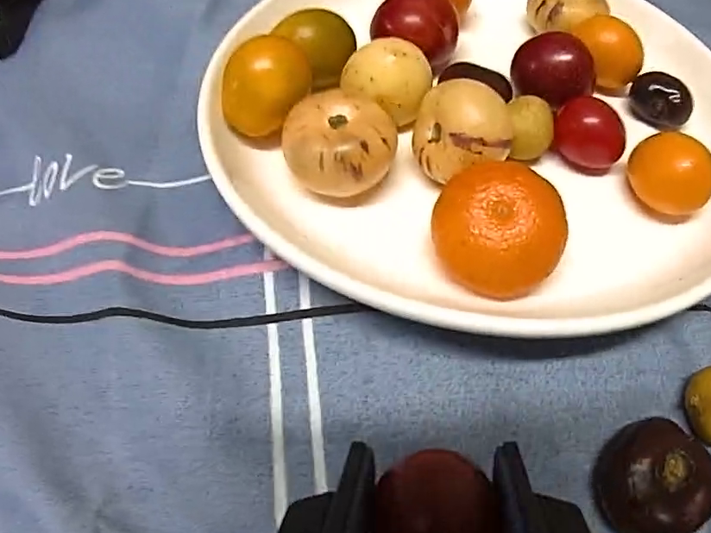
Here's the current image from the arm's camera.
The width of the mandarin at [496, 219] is 4.4 cm.
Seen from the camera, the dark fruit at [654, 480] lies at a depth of 14.8 cm.
